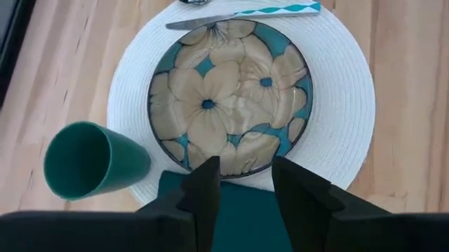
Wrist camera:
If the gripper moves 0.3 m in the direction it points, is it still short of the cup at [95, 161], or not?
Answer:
no
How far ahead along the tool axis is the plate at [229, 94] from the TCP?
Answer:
about 207 mm
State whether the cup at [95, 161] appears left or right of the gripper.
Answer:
left
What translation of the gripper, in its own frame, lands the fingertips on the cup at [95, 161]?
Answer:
176 mm to the left, 82 mm down and 157 mm forward
